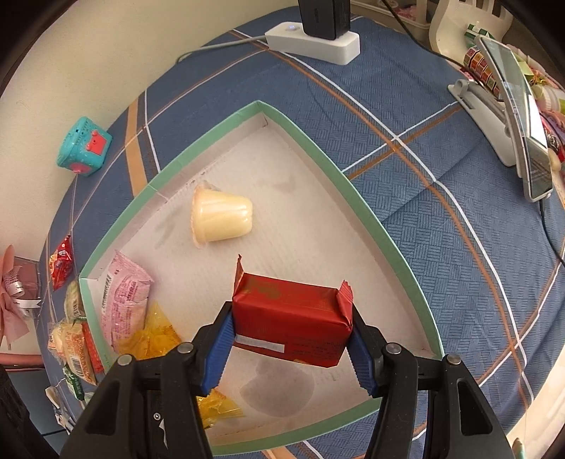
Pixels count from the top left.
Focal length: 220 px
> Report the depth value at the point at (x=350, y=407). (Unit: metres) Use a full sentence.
Seen from the camera, the point at (x=350, y=407) lies at a depth of 0.121 m.
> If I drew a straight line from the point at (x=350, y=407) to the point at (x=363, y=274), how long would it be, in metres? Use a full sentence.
The distance of the point at (x=350, y=407) from the point at (x=363, y=274) is about 0.099 m.
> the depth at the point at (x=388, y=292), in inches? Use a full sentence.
The camera is separated from the point at (x=388, y=292) by 5.1 in.
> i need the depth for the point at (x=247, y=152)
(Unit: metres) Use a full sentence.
Measured from the camera, the point at (x=247, y=152) is 0.172 m away.
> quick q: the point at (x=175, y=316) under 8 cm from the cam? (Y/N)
N
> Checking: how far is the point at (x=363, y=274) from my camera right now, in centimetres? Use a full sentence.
Looking through the camera, the point at (x=363, y=274) is about 13.6 cm away.
